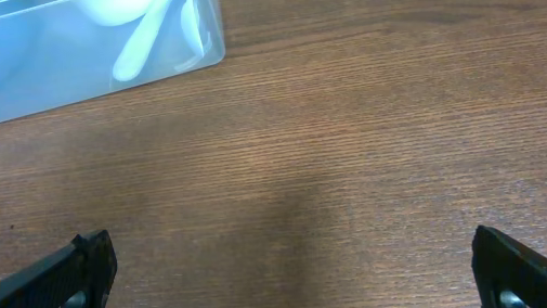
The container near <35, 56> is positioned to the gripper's left.
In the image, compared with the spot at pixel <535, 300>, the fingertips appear higher.
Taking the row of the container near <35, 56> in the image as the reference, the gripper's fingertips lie below it.
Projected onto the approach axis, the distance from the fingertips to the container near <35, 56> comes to 12.2 centimeters.
